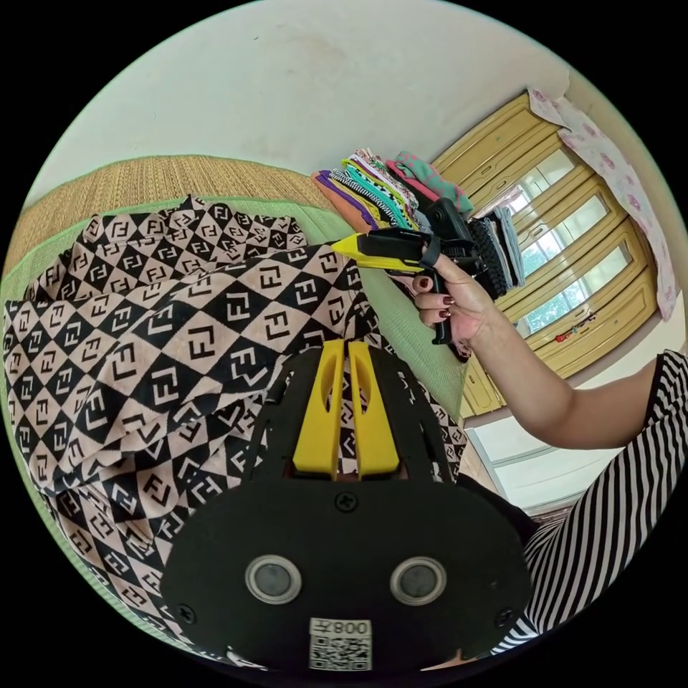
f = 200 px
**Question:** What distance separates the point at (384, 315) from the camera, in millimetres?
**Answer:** 441mm

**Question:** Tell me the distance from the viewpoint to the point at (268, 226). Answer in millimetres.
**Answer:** 327mm

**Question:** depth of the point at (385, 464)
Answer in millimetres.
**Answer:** 62mm

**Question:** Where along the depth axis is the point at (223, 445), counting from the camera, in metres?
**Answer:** 0.157m

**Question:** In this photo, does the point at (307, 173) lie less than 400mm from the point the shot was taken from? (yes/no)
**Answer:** no

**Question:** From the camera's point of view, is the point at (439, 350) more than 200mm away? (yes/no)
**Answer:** yes

